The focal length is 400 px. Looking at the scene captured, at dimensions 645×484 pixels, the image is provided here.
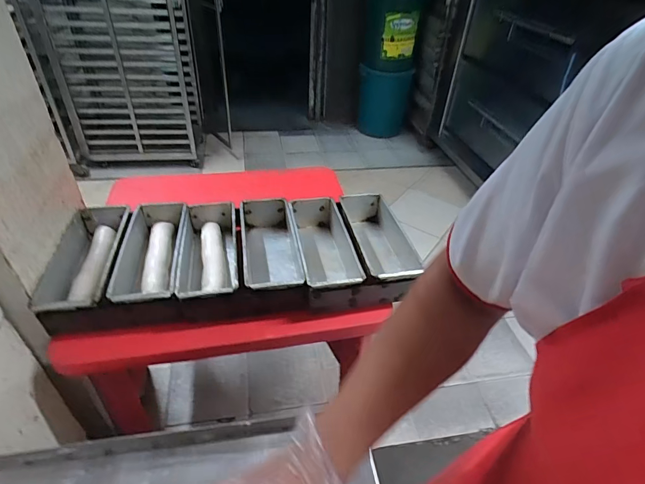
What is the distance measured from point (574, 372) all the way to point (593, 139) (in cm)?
13.3

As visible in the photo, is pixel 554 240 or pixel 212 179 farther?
pixel 212 179

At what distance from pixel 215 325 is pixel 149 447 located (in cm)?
38.0

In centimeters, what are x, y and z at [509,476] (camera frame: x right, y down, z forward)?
(16.5, 20.8, 35.2)

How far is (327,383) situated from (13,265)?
1.129 m

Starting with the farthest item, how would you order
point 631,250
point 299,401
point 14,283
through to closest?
point 299,401
point 14,283
point 631,250

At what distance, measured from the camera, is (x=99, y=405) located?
3.523 ft

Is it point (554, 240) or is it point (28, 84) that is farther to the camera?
point (28, 84)

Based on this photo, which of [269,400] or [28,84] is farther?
[269,400]

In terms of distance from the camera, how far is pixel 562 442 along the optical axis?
0.223m

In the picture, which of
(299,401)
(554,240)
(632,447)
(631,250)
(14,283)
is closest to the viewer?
(632,447)

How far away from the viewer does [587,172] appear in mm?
222

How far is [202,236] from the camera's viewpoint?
3.584 feet

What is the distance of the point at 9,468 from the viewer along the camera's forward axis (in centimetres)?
49.7

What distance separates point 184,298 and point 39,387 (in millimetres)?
388

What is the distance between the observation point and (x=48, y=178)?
937 millimetres

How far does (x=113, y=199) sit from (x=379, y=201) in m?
0.901

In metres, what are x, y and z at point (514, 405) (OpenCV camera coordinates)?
(0.741, 0.630, 1.534)

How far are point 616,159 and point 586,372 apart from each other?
0.117 m

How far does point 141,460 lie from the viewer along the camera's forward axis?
51.1 centimetres

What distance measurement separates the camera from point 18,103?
818 millimetres

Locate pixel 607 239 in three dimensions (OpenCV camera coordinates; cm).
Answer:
(15.4, -0.2, 21.5)

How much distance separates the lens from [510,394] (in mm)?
1562
